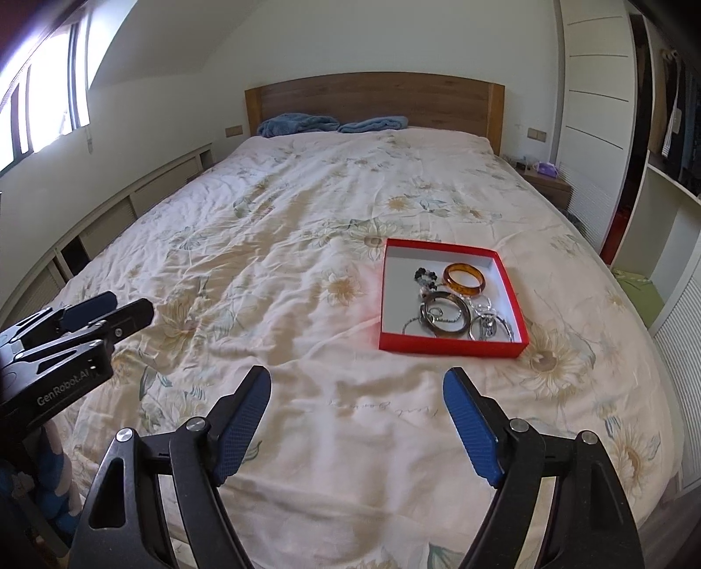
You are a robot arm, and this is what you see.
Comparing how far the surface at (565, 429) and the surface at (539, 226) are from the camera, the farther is the surface at (539, 226).
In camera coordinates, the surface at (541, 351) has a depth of 316 mm.
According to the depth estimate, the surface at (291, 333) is 371 mm from the camera.
